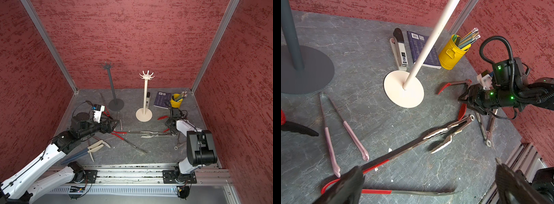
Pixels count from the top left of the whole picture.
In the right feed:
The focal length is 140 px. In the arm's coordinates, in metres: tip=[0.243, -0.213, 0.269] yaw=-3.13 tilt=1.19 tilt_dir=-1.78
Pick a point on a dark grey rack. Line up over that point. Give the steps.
Dark grey rack: pixel (309, 73)
Spot straight below the gripper: (367, 196)
Offset right in the picture ≈ -0.196 m
Offset up in the picture ≈ 0.226 m
Picture right, in the arm's axes = (cos(yaw), sin(yaw)) = (cos(-3.13), sin(-3.13)) = (-1.000, -0.012)
Picture up, in the arm's axes = (-sin(yaw), cos(yaw)) = (0.012, -1.000)
Move = offset right × picture right + offset up × picture up = -0.196 × (-1.000, -0.012) + 0.226 × (0.012, -1.000) = (0.199, -0.224) m
Target = tip + move = (0.243, -0.213) + (0.199, -0.224) = (0.442, -0.437) m
Length of the move = √(0.199² + (-0.224)²) = 0.300 m
Lined up before the move (within 0.02 m)? 0.300 ≥ 0.02, so no
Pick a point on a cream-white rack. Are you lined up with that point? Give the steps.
Cream-white rack: pixel (401, 96)
Spot straight below the gripper: (367, 196)
Offset right in the picture ≈ 0.035 m
Offset up in the picture ≈ 0.246 m
Picture right, in the arm's axes = (cos(yaw), sin(yaw)) = (cos(-3.13), sin(-3.13)) = (-1.000, -0.012)
Picture up, in the arm's axes = (-sin(yaw), cos(yaw)) = (0.012, -1.000)
Move = offset right × picture right + offset up × picture up = 0.035 × (-1.000, -0.012) + 0.246 × (0.012, -1.000) = (-0.032, -0.246) m
Target = tip + move = (0.243, -0.213) + (-0.032, -0.246) = (0.211, -0.459) m
Length of the move = √((-0.032)² + (-0.246)²) = 0.248 m
Lined up (within 0.02 m)? 0.248 ≥ 0.02, so no
